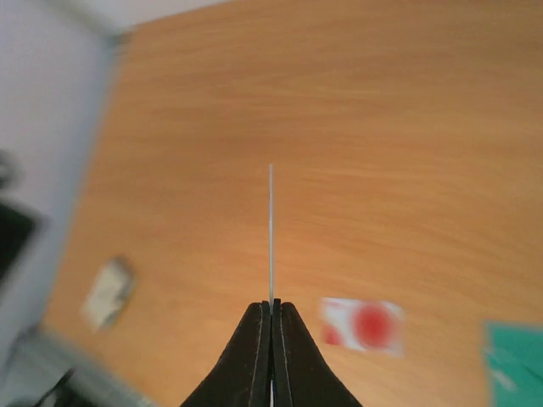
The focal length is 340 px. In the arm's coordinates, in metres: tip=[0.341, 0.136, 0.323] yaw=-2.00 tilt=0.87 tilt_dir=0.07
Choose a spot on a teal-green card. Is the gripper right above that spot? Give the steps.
Teal-green card: pixel (513, 354)
Spot straight below the gripper: (416, 303)
Error right in the picture: about 0.079 m
Error up in the picture: about -0.044 m
Picture right, in the arm's axes = (cos(yaw), sin(yaw)) = (cos(-2.00), sin(-2.00)) = (-0.416, -0.909)
Picture up, in the arm's axes = (-sin(yaw), cos(yaw)) = (0.909, -0.416)
Move = error right * picture right + error up * picture up = 0.079 * (-0.416, -0.909) + (-0.044) * (0.909, -0.416) = (-0.073, -0.054) m
Target = tip + move = (0.341, 0.136) + (-0.073, -0.054) = (0.268, 0.082) m
Distance to move = sqrt((-0.073)^2 + (-0.054)^2) = 0.091 m
Lined up (within 0.02 m)? 0.091 >= 0.02, so no
